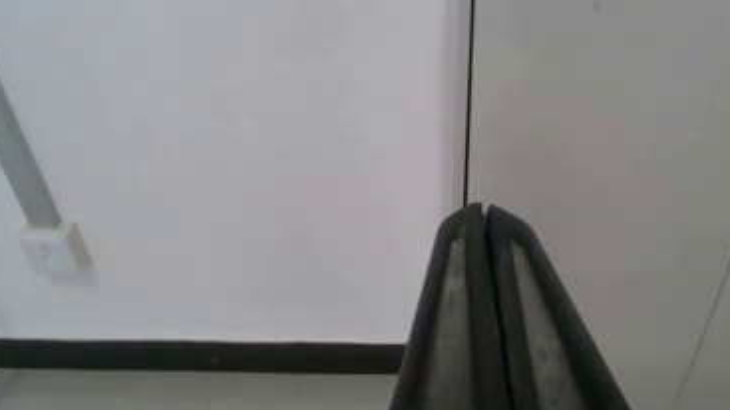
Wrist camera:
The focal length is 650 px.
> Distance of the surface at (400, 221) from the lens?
0.839 meters
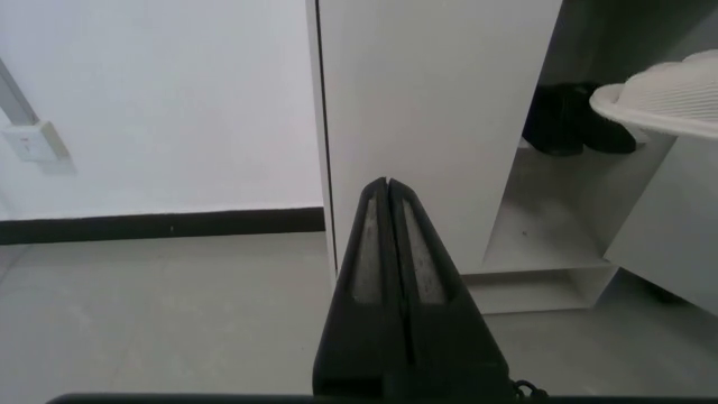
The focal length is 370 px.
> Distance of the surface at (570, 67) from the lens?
0.629 meters
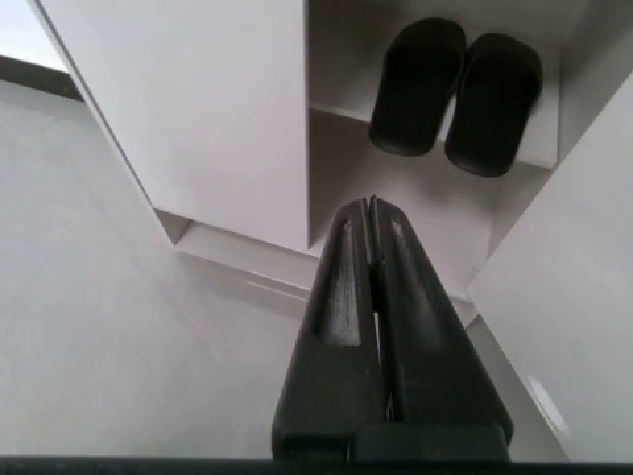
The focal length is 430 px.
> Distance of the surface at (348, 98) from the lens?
0.450 meters
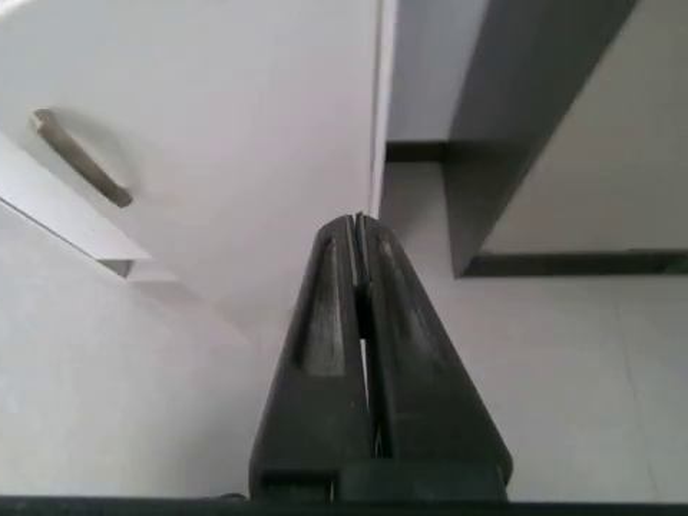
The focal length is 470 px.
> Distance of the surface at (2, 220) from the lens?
1.013 meters
